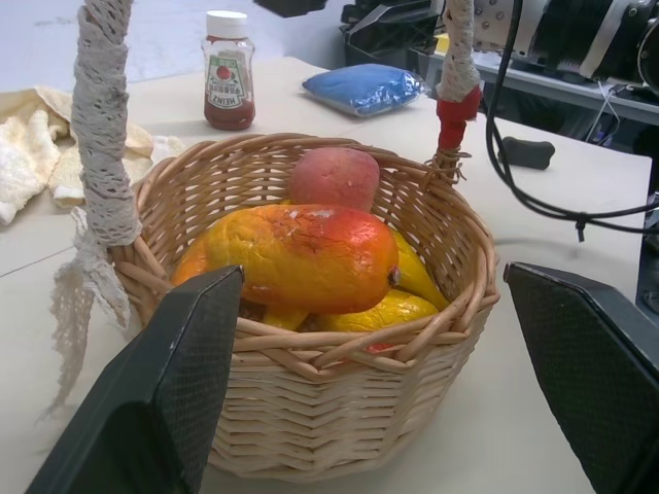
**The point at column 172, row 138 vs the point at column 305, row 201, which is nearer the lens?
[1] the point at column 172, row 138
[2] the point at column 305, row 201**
2

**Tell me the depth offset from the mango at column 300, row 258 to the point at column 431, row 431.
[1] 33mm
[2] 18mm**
1

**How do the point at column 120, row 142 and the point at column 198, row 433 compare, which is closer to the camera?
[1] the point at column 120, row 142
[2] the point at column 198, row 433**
2

